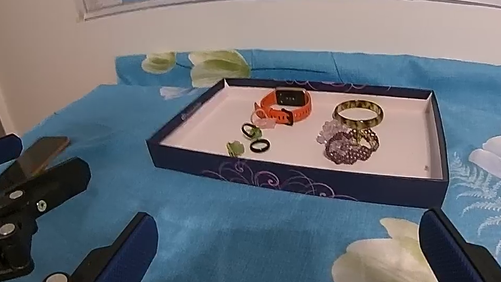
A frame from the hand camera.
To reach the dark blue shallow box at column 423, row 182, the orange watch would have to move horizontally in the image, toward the right.
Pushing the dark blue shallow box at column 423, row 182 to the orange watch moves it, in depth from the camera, farther
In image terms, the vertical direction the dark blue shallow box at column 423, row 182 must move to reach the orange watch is up.
